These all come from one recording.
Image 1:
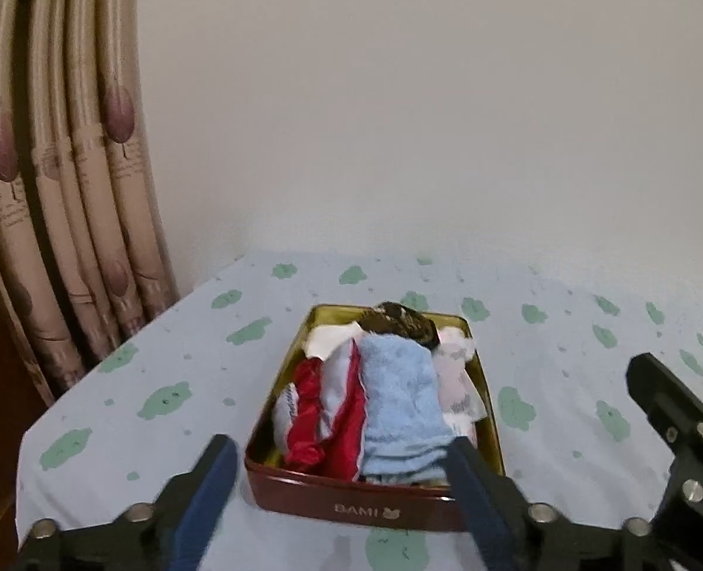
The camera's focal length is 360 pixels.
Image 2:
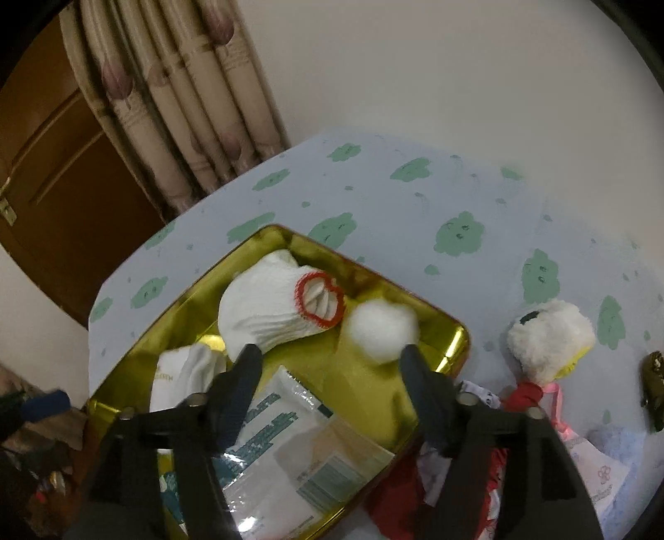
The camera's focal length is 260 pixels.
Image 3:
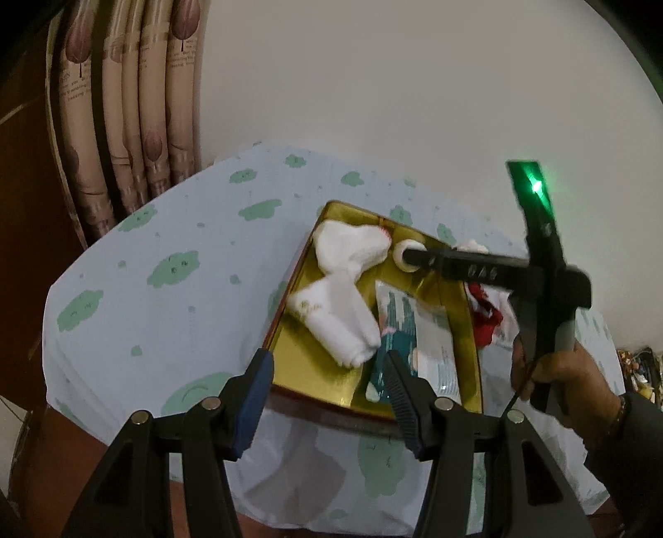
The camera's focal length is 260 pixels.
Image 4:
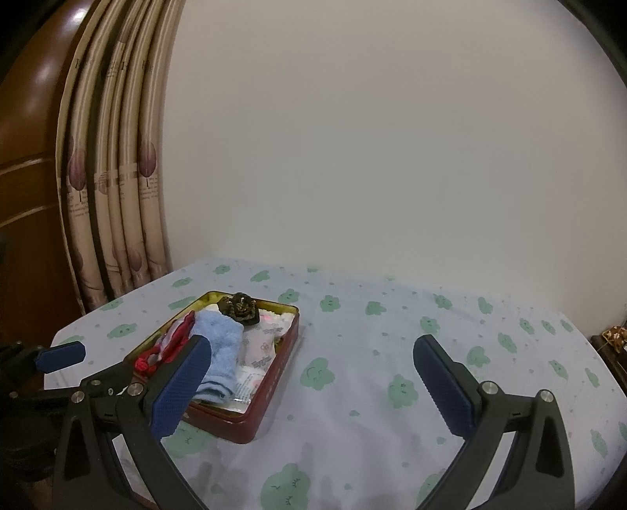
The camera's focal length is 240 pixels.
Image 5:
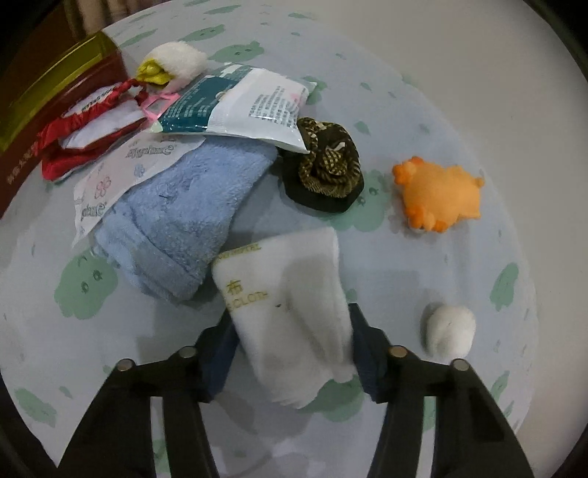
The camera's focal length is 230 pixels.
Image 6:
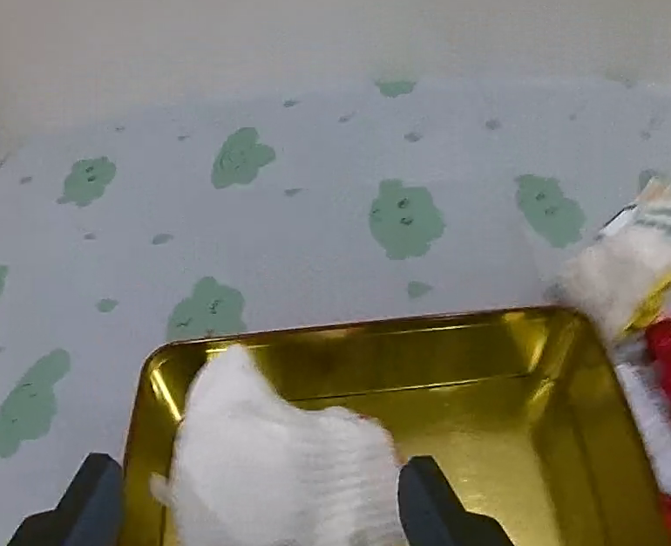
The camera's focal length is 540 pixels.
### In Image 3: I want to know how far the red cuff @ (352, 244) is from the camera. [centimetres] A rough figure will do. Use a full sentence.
Looking through the camera, the red cuff @ (352, 244) is about 27 cm away.

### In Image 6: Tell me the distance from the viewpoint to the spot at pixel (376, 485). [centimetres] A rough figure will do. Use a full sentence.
The spot at pixel (376, 485) appears at a camera distance of 17 cm.

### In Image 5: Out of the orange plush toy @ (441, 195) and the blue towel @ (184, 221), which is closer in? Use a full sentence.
The orange plush toy @ (441, 195) and the blue towel @ (184, 221) differ in depth, and the closer of them is the blue towel.

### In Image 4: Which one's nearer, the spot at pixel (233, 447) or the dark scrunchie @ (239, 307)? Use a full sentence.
Looking at the spot at pixel (233, 447) and the dark scrunchie @ (239, 307), the camera sits closer to the spot at pixel (233, 447).

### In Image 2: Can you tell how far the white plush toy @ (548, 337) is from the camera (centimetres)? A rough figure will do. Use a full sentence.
From where the picture was taken, the white plush toy @ (548, 337) is about 11 cm away.

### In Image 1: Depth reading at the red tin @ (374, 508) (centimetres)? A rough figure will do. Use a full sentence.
The z-distance from the camera to the red tin @ (374, 508) is 20 cm.

